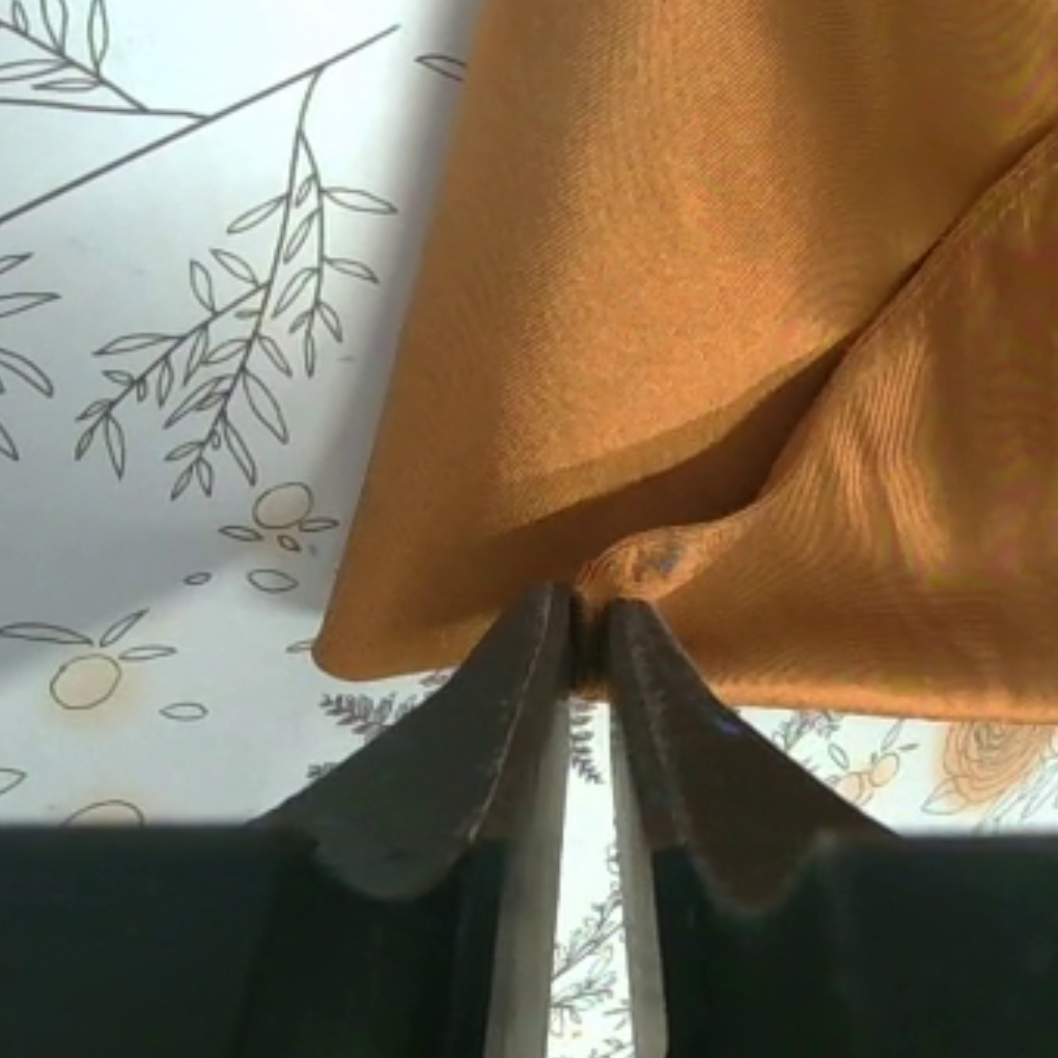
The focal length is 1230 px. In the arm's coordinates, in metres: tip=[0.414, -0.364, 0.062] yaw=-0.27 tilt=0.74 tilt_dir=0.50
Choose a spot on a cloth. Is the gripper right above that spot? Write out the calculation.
Cloth: at (956, 119)
Where the gripper would land: (519, 567)
Offset right in the picture ≈ 0.087 m
Offset up in the picture ≈ 0.052 m
Picture right, in the arm's axes = (cos(yaw), sin(yaw)) = (cos(-0.27), sin(-0.27)) = (0.964, -0.267)
Picture up, in the arm's axes = (-sin(yaw), cos(yaw)) = (0.267, 0.964)
Move = offset right × picture right + offset up × picture up = 0.087 × (0.964, -0.267) + 0.052 × (0.267, 0.964) = (0.098, 0.027) m
Goal = tip + move = (0.414, -0.364) + (0.098, 0.027) = (0.512, -0.337) m
Distance to move = √(0.098² + 0.027²) = 0.102 m
Lined up (within 0.02 m)? 0.102 ≥ 0.02, so no
